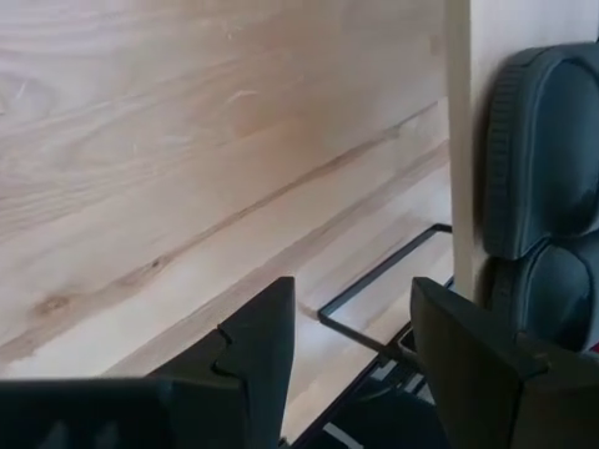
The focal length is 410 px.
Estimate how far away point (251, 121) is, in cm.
26.8
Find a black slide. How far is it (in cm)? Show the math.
Location: (585, 122)
Edges: (582, 235), (588, 44)
Size in pixels = √((588 − 582)² + (235 − 44)²) = 191 px
Real size ≈ 8.7 cm
Distance from the camera = focal length × real size / size in pixels = 410 × 8.7 / 191 = 18.7 cm
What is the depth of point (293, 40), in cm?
27.8
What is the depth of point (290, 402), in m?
0.348
